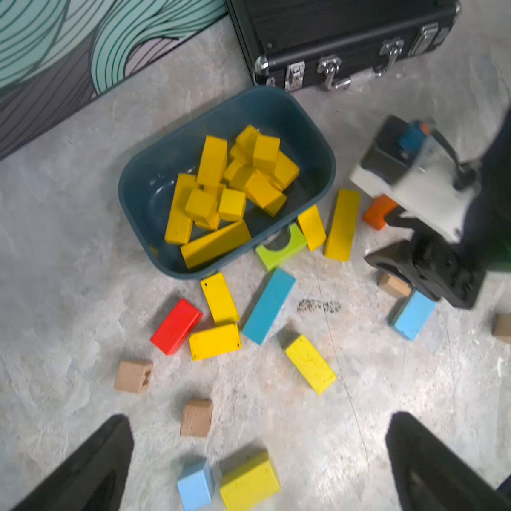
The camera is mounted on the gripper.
To widen the gripper's gap from the red block near (183, 318), is a move to the left or to the right needed?
Answer: right
Which way, up or down in the image, would the small yellow block near (217, 341) have to slide to end up at the small blue cube near (194, 483)?
Answer: down
Gripper fixed: must the small yellow block near (217, 341) move left to align with it?
Answer: no
Direction in the image for moving the small blue cube near (194, 483) to the red block near (183, 318)? Answer up or down.
Answer: up
